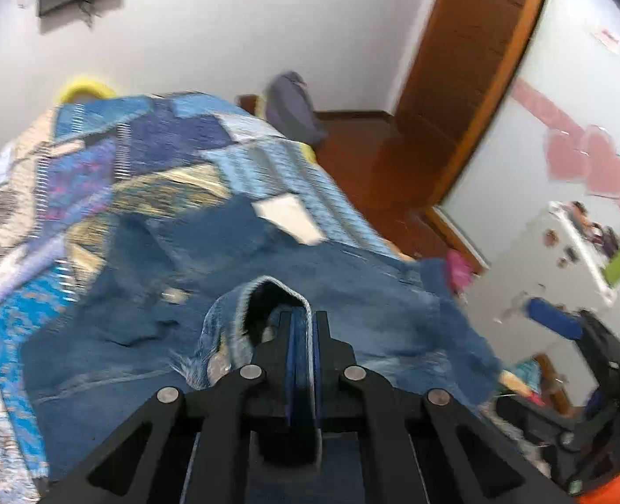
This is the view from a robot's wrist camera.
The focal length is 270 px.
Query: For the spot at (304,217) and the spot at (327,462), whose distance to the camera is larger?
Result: the spot at (304,217)
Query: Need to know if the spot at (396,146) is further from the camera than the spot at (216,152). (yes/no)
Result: yes
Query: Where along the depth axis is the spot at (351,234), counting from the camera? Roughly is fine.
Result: ~15 inches
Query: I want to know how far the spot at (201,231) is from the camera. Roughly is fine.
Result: ~11 inches
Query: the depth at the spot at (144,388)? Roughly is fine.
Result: ~8 inches
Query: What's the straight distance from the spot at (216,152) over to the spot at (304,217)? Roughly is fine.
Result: ~8 inches
